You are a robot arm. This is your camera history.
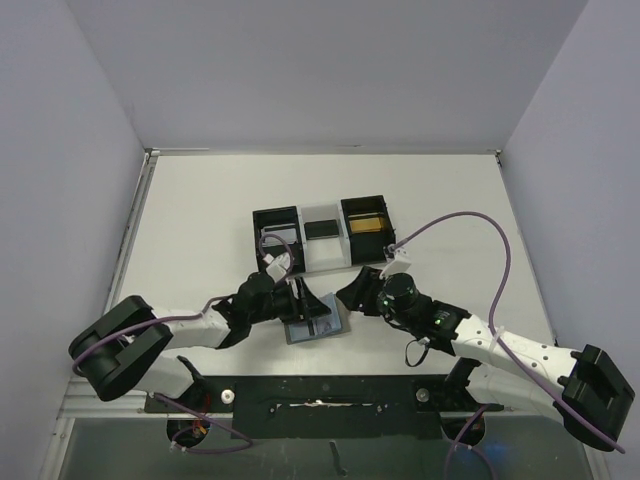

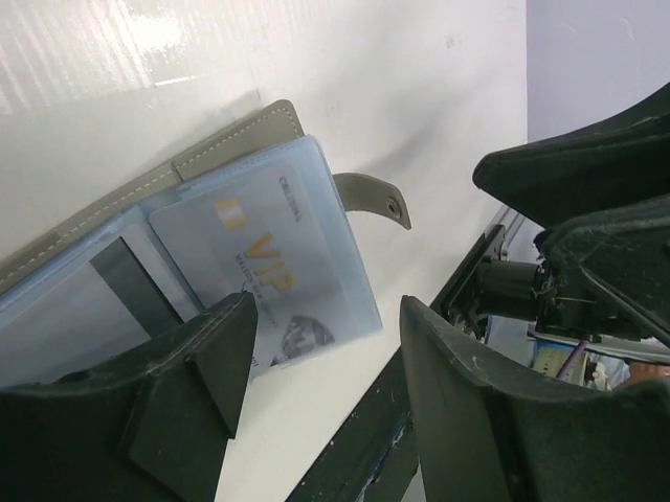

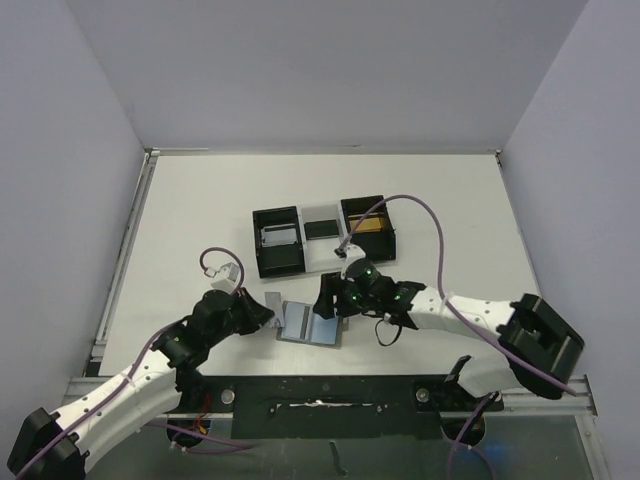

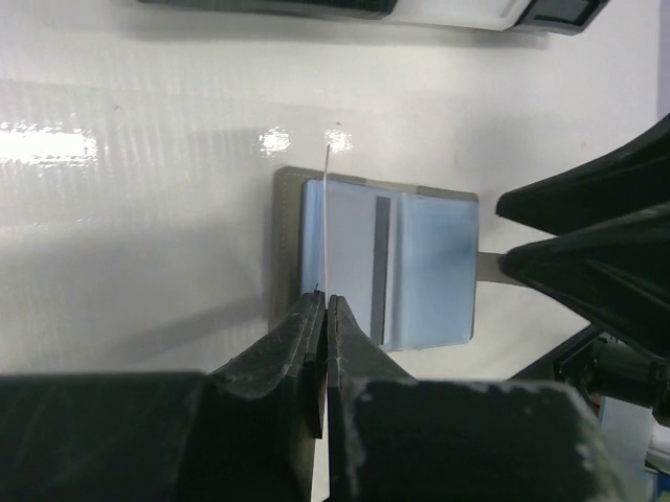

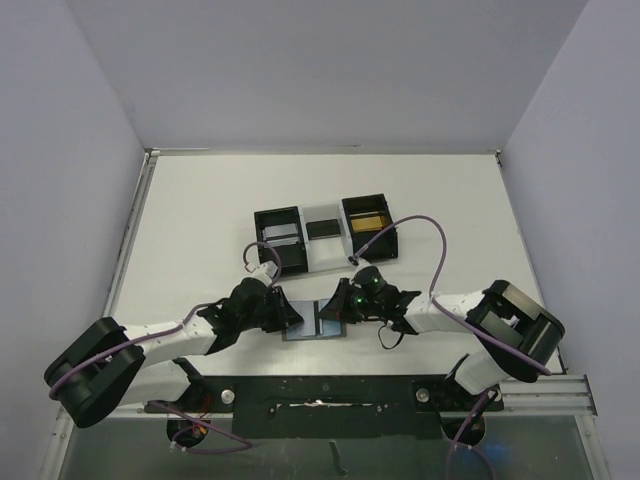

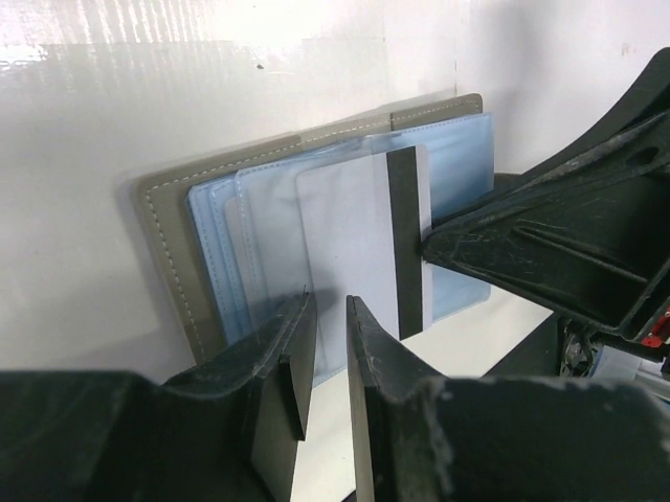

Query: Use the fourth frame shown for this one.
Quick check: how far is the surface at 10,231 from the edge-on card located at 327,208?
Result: 0.127 m.
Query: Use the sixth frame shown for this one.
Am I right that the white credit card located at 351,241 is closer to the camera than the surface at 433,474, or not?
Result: No.
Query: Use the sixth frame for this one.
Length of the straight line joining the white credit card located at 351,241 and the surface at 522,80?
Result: 0.163 m.
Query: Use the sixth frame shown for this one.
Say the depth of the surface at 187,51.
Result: 0.116 m.
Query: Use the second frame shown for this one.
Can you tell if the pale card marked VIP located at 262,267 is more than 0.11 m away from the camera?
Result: Yes.
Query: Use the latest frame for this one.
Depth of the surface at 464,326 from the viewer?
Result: 0.257 m.
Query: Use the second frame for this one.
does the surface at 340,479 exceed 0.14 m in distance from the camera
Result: Yes.
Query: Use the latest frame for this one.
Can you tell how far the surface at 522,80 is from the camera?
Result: 0.236 m.
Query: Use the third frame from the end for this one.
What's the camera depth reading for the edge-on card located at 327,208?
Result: 0.208 m.
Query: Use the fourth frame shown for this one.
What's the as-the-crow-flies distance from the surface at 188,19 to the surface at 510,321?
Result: 0.322 m.
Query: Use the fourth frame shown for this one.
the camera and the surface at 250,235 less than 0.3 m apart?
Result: Yes.
